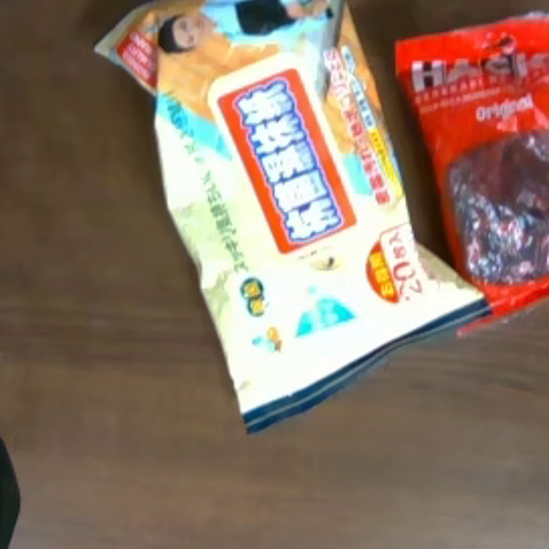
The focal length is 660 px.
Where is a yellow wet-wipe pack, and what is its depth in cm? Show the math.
Position in the image: (325, 287)
Endpoints: (178, 227), (389, 140)
Span in the image = sqrt((389 - 178)^2 + (227 - 140)^2) = 228 px
Physical span: about 11.3 cm
Depth = focal length * physical span / span in the image = 660 * 11.3 / 228 = 32.7 cm
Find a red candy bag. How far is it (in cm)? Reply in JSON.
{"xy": [499, 79], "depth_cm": 33.5}
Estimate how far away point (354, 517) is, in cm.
34.8
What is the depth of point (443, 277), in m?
0.332
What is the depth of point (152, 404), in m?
0.342
